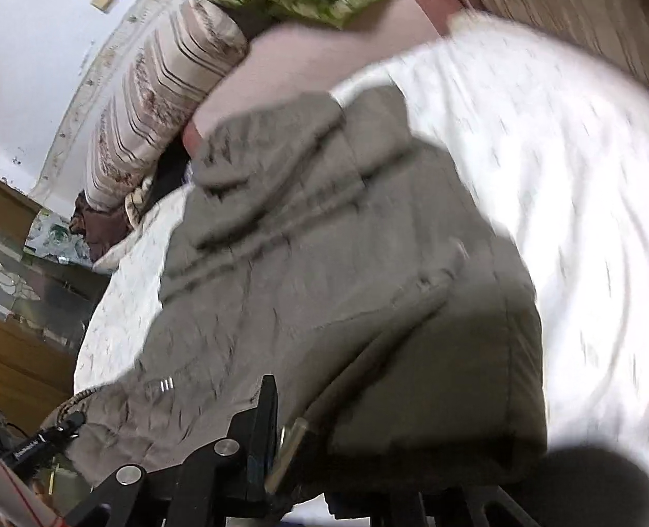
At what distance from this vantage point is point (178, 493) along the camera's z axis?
0.05 meters

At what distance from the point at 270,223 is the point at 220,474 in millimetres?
333

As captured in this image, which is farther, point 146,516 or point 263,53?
point 263,53

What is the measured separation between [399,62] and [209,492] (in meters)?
0.69

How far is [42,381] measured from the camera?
0.85 meters

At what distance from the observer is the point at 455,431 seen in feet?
0.19

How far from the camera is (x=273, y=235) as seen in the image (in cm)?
37.1

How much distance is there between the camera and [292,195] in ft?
1.23

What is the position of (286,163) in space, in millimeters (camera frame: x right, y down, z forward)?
(-44, -122, 373)

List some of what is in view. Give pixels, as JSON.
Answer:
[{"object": "jacket", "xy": [308, 276]}]

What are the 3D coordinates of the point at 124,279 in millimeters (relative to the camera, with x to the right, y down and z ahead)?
(-626, 35, 864)

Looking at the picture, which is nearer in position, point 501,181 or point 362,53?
point 501,181

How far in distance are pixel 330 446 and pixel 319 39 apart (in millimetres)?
739

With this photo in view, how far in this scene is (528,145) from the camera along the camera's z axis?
259 mm

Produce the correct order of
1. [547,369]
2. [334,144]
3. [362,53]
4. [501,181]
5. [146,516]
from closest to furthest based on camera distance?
1. [146,516]
2. [547,369]
3. [501,181]
4. [334,144]
5. [362,53]

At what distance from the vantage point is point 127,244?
90.9 centimetres

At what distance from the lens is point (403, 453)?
0.06 m

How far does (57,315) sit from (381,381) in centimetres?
150.9
